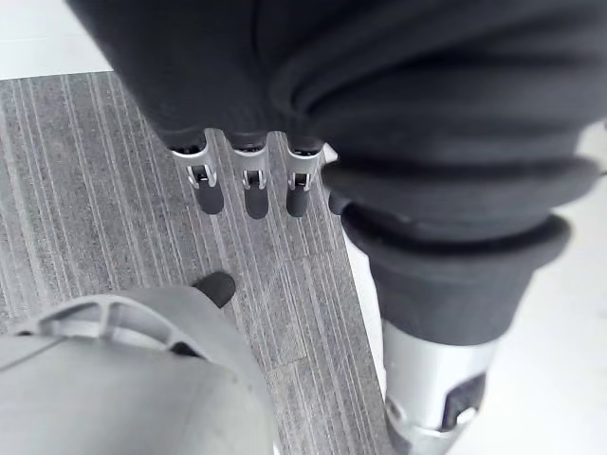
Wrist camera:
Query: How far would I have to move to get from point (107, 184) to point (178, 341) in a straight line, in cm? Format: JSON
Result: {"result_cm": 44.6}
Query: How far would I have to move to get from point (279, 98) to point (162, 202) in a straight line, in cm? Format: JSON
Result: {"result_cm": 46.5}
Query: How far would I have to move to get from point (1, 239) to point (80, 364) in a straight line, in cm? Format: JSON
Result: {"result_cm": 49.5}
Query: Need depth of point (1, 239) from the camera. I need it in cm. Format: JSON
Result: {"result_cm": 40.9}
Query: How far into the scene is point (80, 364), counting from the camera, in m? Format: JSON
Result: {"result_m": 0.089}
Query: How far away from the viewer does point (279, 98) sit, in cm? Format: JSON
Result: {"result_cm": 6.4}
